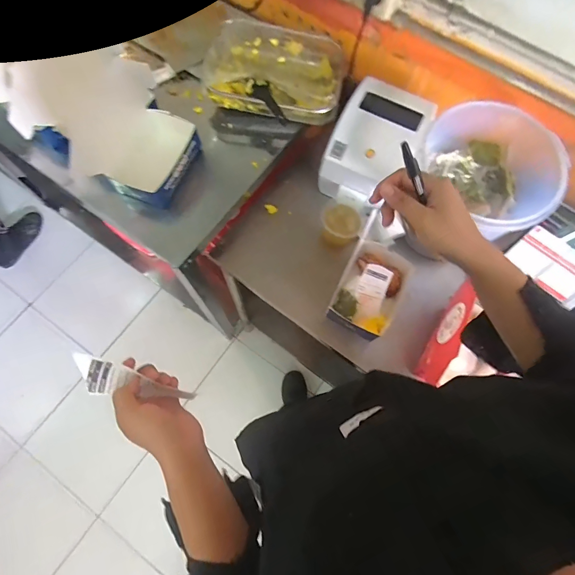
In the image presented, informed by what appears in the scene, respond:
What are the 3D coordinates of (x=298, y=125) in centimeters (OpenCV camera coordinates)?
(2.6, -36.6, 78.6)

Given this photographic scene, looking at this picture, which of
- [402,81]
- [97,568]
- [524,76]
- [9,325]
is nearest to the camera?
[524,76]

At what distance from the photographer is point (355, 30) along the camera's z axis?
2.557 ft

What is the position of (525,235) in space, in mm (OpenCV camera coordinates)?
(496, -109, 724)

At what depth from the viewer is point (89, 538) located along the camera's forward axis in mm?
1329

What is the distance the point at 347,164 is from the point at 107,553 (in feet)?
5.265

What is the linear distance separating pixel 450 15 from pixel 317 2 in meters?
0.299

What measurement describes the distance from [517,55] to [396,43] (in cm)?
23.8

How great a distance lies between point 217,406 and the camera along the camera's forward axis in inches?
53.16

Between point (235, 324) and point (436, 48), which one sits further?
point (235, 324)

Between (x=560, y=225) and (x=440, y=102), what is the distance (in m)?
0.369

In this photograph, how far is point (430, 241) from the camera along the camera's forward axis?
36.9 centimetres

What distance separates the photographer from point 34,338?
1.454 meters

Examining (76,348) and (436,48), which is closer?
(436,48)

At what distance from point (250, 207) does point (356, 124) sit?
292 millimetres

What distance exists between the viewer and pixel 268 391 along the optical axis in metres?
1.422

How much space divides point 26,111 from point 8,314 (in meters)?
1.192

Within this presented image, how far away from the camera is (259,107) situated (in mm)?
738

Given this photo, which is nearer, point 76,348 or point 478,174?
point 478,174

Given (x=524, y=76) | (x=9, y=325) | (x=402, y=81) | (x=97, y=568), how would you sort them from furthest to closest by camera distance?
(x=9, y=325) > (x=97, y=568) > (x=402, y=81) > (x=524, y=76)

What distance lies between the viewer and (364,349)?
726mm

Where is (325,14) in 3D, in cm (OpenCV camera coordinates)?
(8.7, -62.3, 79.3)

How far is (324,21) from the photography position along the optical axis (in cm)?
80.6
